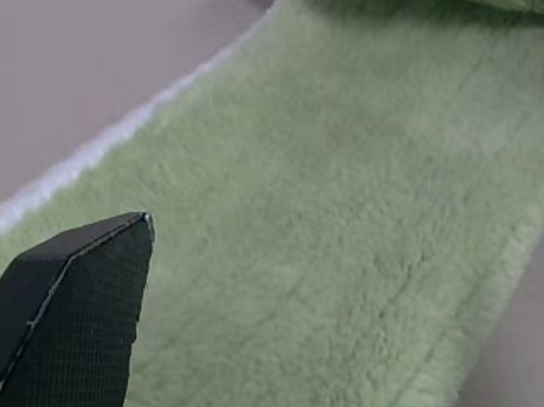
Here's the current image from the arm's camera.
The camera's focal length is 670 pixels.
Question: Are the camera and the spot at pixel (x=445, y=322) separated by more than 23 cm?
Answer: No

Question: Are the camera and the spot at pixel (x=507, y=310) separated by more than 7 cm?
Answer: Yes

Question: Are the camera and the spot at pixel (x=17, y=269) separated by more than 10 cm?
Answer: No

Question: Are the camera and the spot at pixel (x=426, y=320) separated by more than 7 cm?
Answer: Yes

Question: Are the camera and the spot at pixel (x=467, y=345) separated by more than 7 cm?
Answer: Yes

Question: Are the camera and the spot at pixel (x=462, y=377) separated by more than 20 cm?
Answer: No

